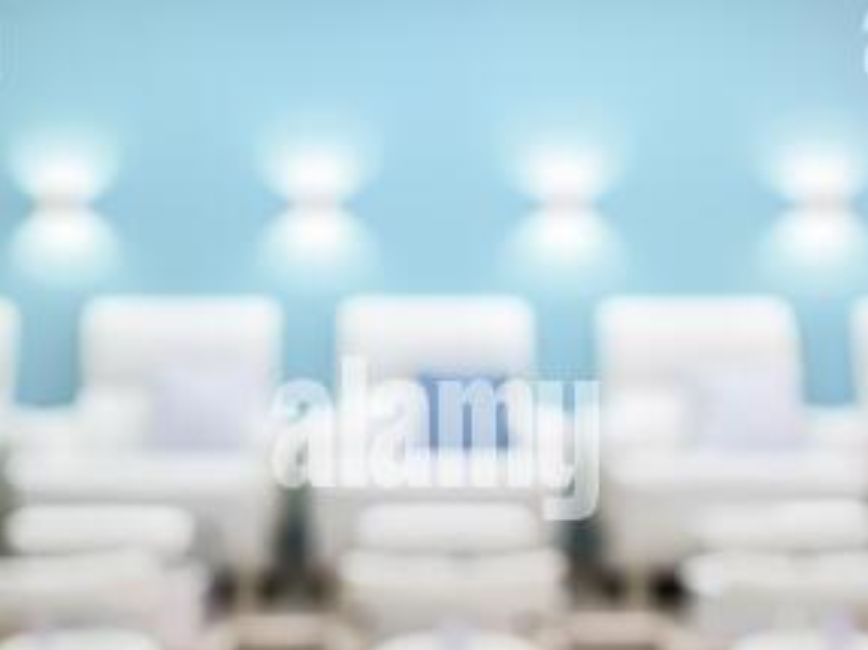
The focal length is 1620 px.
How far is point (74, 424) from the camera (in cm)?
481.9
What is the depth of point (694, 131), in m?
5.017
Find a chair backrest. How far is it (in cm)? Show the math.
Pixel: (694, 340)
Edge pixels: (597, 346), (796, 334)
Span in pixels = √((796 - 597)² + (346 - 334)²) = 199 px
Real span ≈ 61.6 cm
Distance from the camera = focal length · real span / span in pixels = 1620 · 61.6 / 199 = 501.5 cm
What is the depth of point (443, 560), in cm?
471.6
